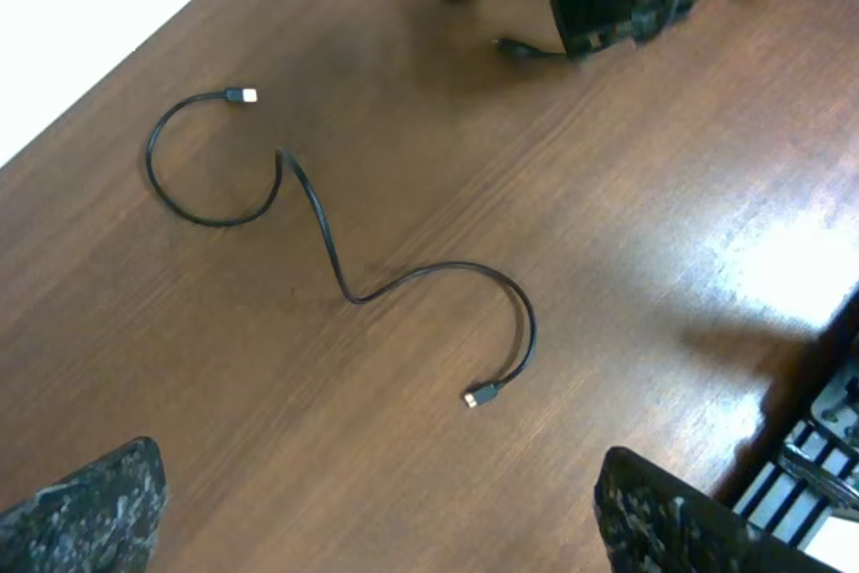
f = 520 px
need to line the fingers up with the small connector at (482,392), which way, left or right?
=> Going by the photo, right.
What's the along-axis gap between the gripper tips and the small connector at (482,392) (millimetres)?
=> 311 millimetres more.
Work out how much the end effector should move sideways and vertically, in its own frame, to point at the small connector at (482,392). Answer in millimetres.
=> It's 84 millimetres to the right and 221 millimetres down.
